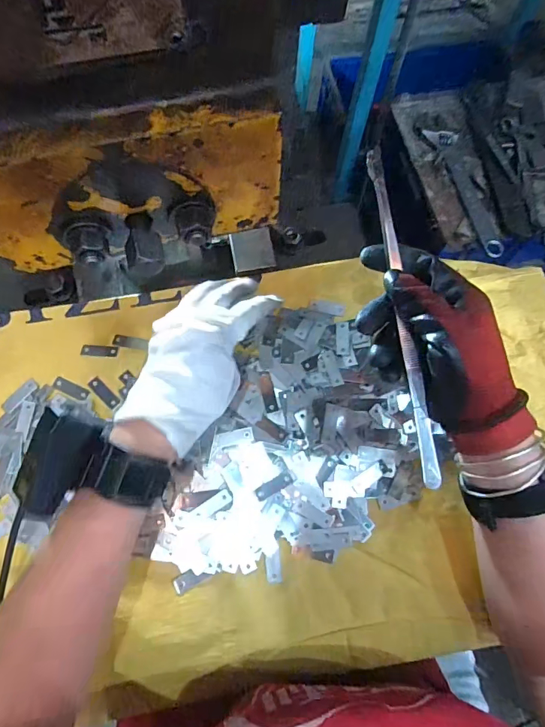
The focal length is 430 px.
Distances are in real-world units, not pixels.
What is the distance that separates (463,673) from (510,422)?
33.7 cm

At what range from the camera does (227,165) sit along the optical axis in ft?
0.747

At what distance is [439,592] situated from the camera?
350mm

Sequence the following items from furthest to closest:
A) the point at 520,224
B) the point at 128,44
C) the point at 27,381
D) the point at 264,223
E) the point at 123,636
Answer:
the point at 520,224
the point at 27,381
the point at 123,636
the point at 264,223
the point at 128,44

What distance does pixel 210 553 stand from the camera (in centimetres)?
35.9

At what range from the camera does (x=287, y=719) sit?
0.240 meters

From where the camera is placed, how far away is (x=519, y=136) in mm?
747

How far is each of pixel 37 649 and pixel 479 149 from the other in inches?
34.46

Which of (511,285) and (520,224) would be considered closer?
(511,285)

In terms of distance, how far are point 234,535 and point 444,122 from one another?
0.776 metres

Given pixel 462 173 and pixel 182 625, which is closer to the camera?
pixel 182 625

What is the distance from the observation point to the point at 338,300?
42.9 cm

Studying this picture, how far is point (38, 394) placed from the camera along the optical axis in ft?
1.290

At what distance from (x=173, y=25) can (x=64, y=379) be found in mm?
318

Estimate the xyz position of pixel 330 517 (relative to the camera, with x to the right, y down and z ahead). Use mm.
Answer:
(49, 131, 367)

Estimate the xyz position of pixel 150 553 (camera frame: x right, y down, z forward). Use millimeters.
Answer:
(-100, 156, 355)

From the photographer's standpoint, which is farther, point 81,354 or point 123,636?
point 81,354

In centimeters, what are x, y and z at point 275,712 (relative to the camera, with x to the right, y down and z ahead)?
(0.2, 20.0, 24.8)

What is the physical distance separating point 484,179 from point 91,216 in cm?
71.0

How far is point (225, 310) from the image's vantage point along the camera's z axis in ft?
1.144

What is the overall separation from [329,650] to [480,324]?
0.876 feet

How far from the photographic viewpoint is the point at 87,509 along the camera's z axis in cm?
29.8

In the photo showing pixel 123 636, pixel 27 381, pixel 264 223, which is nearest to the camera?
pixel 264 223
